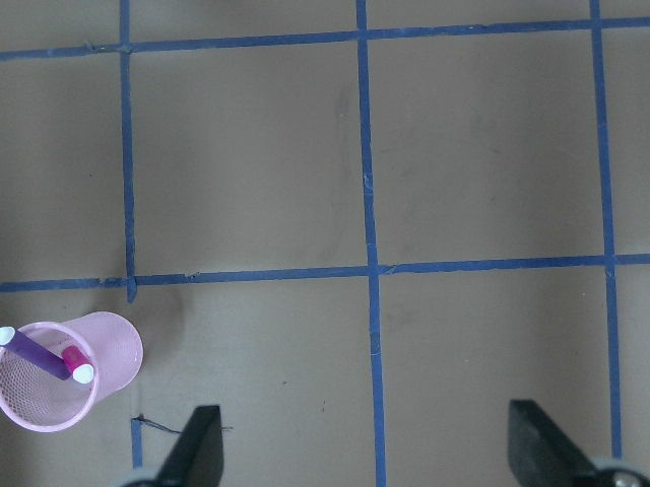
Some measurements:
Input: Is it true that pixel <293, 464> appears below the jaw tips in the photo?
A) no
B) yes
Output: B)
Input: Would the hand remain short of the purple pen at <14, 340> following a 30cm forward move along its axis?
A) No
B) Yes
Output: A)
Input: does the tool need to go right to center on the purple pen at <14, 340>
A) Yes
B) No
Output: B)
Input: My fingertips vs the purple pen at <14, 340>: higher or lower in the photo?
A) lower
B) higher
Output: A)
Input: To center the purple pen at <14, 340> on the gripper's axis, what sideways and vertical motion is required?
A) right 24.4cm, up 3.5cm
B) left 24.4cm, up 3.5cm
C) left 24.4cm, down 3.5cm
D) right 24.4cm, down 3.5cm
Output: C)
